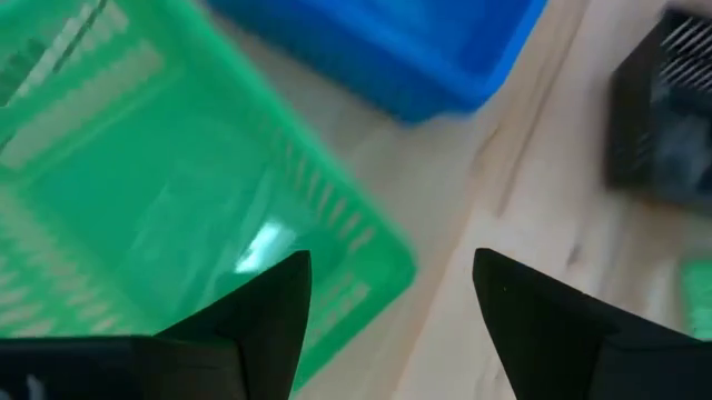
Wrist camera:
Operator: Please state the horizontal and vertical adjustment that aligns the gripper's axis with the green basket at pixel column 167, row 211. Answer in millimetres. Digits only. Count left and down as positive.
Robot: +125, +22
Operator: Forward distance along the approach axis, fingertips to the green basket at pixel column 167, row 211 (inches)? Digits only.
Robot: 4.0
